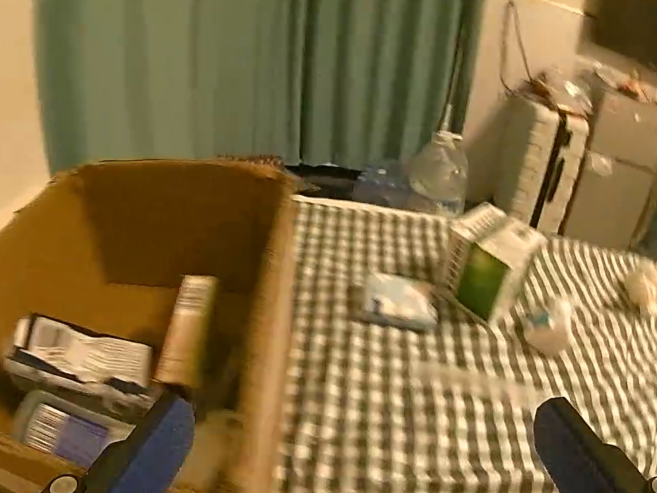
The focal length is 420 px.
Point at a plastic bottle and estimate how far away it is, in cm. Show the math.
Position in the image: (440, 167)
Opposite edges: (408, 172), (467, 172)
Apparent span = 467 − 408 = 59 px
Real span ≈ 23.7 cm
Depth = focal length × real span ÷ apparent span = 420 × 23.7 ÷ 59 = 168.7 cm
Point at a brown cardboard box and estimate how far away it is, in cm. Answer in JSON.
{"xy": [100, 252], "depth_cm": 37.8}
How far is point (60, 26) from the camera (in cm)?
52.9
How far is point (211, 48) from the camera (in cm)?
112.1
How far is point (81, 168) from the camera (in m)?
0.32
